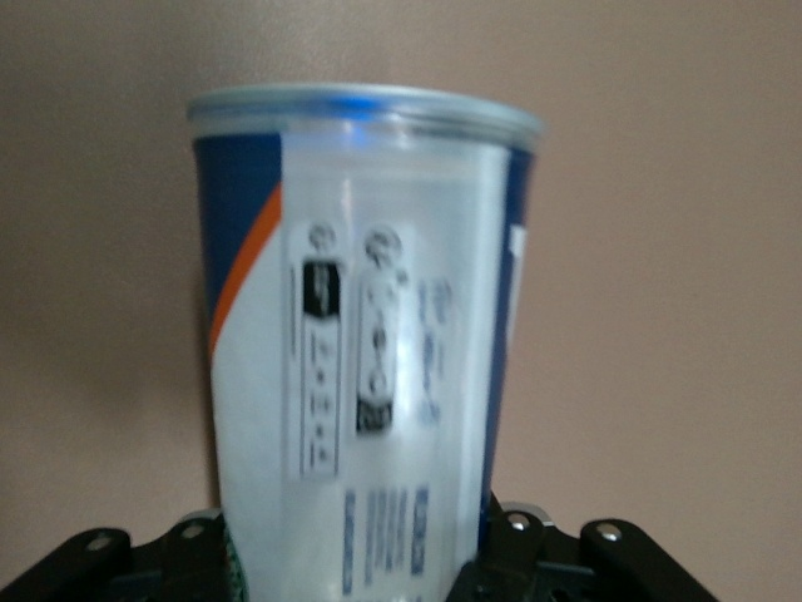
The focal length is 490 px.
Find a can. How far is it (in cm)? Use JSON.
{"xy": [364, 206], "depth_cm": 8.7}
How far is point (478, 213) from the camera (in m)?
0.097
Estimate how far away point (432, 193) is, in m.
0.091
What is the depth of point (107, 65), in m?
0.162
